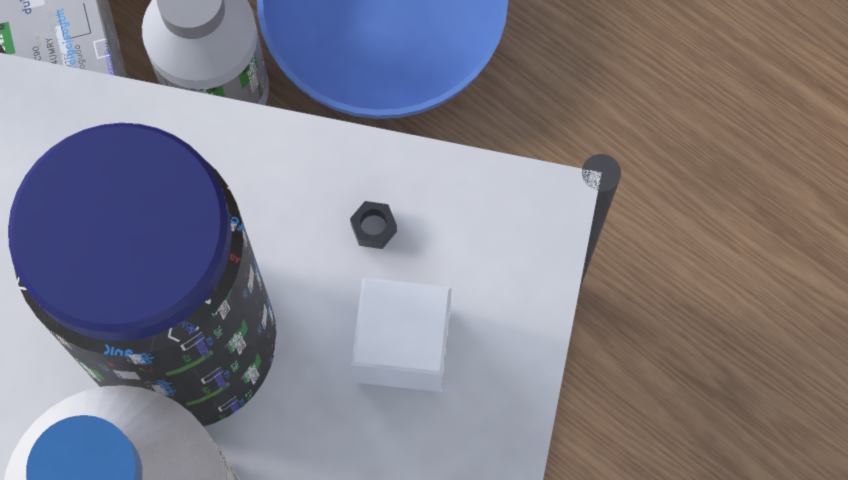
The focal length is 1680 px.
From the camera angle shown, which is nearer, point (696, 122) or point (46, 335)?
point (46, 335)

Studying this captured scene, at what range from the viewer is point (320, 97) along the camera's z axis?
82.9cm

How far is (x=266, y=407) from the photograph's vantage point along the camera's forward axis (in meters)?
0.635

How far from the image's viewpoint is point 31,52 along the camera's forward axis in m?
0.801

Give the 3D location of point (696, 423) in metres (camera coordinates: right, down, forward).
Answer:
(0.134, 0.090, 0.825)

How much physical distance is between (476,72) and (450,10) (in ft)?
0.204

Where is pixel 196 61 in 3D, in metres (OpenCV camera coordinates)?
(-0.107, -0.084, 0.785)

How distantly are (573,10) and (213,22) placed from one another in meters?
0.213

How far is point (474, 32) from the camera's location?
0.867m

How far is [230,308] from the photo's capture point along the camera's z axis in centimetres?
52.2

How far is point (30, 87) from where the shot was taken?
2.204ft

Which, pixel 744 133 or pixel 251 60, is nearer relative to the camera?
pixel 251 60

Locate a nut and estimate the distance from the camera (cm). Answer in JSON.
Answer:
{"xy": [373, 211], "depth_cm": 65.2}

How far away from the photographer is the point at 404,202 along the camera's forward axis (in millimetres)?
659

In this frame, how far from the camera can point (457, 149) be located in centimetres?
66.5

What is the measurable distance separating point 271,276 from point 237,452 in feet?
0.228

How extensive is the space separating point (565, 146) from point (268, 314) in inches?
11.91

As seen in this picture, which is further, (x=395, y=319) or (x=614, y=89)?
(x=614, y=89)
